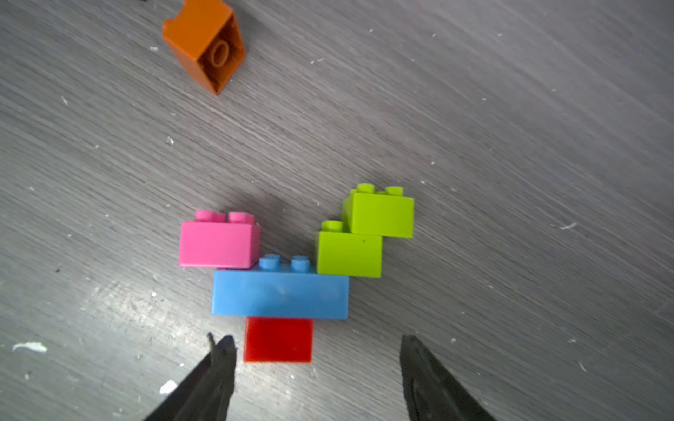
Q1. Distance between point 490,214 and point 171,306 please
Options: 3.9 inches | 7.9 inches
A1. 7.9 inches

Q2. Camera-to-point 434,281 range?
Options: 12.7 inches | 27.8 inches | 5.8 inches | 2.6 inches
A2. 5.8 inches

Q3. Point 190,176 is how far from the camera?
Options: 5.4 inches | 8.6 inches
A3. 5.4 inches

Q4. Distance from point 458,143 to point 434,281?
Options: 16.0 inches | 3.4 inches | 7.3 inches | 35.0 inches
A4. 3.4 inches

